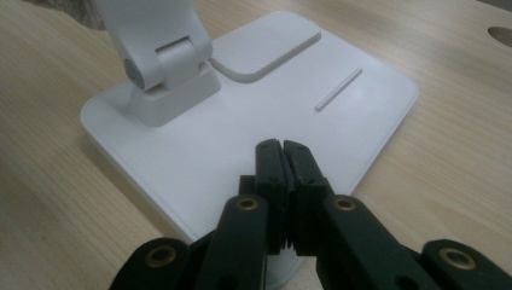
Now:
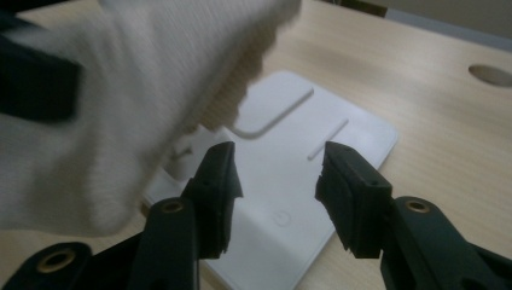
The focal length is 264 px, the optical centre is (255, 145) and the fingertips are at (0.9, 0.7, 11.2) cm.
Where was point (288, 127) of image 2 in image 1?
[290, 72]
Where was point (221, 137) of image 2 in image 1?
[208, 76]
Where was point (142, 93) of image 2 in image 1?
out of view
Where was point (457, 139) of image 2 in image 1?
[480, 102]
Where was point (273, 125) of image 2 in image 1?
[273, 68]
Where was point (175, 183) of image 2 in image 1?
[147, 129]
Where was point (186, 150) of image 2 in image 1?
[158, 85]
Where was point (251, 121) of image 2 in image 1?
[246, 62]
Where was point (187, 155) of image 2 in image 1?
[160, 91]
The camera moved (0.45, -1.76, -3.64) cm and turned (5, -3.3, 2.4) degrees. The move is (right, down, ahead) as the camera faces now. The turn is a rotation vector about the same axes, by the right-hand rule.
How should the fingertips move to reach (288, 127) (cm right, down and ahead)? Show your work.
Same point in image 1: (290, 72)
Lens distortion: small
Corrected for the turn = (290, 72) rotated by (-5, 3.3, -2.4) degrees = (302, 94)
Shift in y = 94 − 127 = -33 px
Pixels from centre = 94 − 145 = -51 px
Depth = (focal length × move down − pixels from centre × move ahead) ÷ shift = (264 × (-1.76) − (-51) × (-3.64)) ÷ (-33) = (-464.64 − 185.64) ÷ (-33) = -650.28 ÷ (-33) = 19.7 cm
Right of the camera = (x − centre x) × depth ÷ focal length = (288 − 255) × 19.7 ÷ 264 = 2.5 cm
Down from the camera = (y − centre y) × depth ÷ focal length = (127 − 145) × 19.7 ÷ 264 = -1.3 cm
Offset = (right, down, depth) − fingertips = (2.5, -1.3, 19.7) − (0.9, 0.7, 11.2) = (1.6, -2.0, 8.5) cm
Between the fingers? no
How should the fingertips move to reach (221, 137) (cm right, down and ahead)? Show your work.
Same point in image 1: (208, 76)
Lens distortion: small
Corrected for the turn = (208, 76) rotated by (-5, 3.3, -2.4) degrees = (222, 102)
Shift in y = 102 − 137 = -35 px
Pixels from centre = 102 − 145 = -43 px
Depth = (focal length × move down − pixels from centre × move ahead) ÷ shift = (264 × (-1.76) − (-43) × (-3.64)) ÷ (-35) = (-464.64 − 156.52) ÷ (-35) = -621.16 ÷ (-35) = 17.7 cm
Right of the camera = (x − centre x) × depth ÷ focal length = (221 − 255) × 17.7 ÷ 264 = -2.3 cm
Down from the camera = (y − centre y) × depth ÷ focal length = (137 − 145) × 17.7 ÷ 264 = -0.5 cm
Offset = (right, down, depth) − fingertips = (-2.3, -0.5, 17.7) − (0.9, 0.7, 11.2) = (-3.2, -1.2, 6.5) cm
Between the fingers? no
